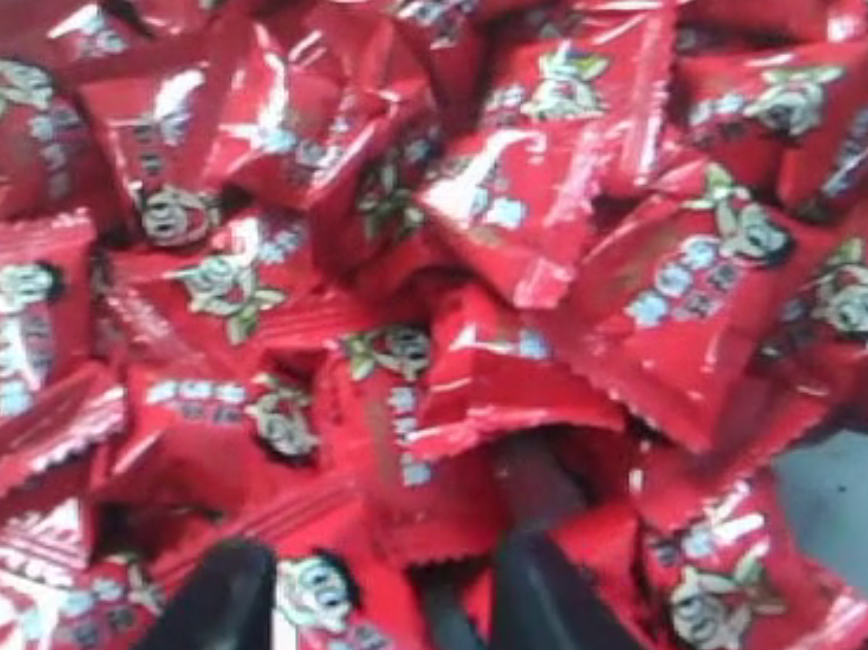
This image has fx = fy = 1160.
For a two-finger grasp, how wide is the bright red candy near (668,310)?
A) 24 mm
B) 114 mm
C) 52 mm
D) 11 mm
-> A
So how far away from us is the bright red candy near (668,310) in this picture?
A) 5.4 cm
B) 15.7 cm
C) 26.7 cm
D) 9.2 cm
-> B
